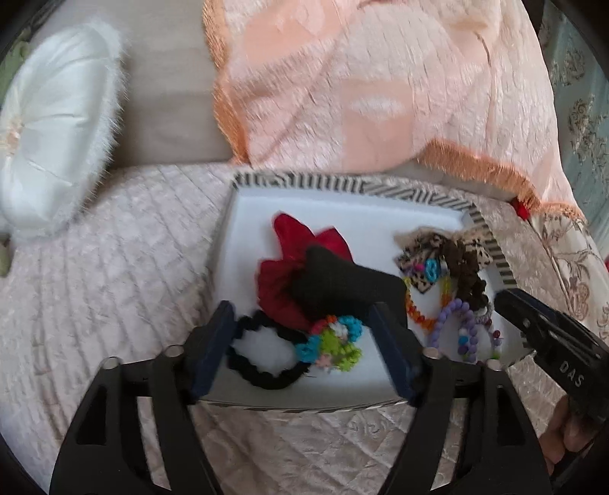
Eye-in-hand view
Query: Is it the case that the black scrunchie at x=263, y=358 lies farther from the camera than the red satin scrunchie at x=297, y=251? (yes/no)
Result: no
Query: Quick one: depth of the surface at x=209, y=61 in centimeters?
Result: Its depth is about 23.5 centimeters.
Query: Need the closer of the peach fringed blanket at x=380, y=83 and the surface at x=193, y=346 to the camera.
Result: The surface at x=193, y=346 is the nearer one.
